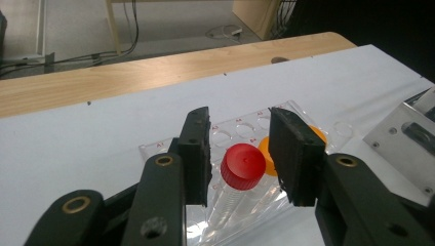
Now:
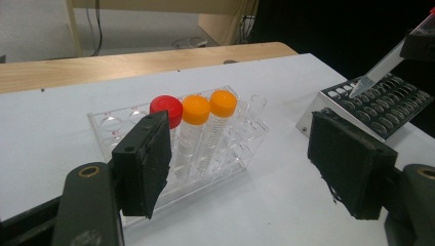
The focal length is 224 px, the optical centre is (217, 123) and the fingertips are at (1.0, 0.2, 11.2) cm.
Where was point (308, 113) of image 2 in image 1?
[382, 126]
